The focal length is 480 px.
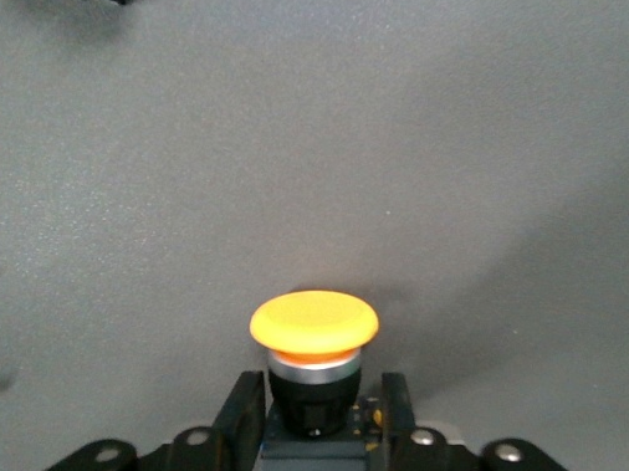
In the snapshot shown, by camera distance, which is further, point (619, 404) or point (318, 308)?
point (619, 404)

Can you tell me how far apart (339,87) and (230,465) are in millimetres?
116

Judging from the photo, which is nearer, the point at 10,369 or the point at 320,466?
the point at 320,466

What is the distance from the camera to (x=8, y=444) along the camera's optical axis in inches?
7.18

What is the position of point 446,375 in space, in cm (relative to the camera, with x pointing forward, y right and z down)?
(17.0, 4.8, 5.1)

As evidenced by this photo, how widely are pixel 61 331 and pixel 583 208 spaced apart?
187 millimetres

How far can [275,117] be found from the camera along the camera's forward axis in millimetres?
160

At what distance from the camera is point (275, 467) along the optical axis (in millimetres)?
140

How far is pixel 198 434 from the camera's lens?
0.397ft

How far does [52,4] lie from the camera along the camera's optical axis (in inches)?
6.18

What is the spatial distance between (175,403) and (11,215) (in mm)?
86

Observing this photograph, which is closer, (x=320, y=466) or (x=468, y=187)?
(x=320, y=466)

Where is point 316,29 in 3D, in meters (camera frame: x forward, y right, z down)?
(0.154, 0.001, -0.066)

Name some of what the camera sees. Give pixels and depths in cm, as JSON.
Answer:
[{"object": "yellow-capped button", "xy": [313, 324], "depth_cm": 13.7}]

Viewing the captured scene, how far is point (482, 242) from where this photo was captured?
0.163 meters

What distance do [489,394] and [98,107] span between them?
0.168m

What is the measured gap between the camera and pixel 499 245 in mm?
162

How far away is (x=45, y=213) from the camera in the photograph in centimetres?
16.8
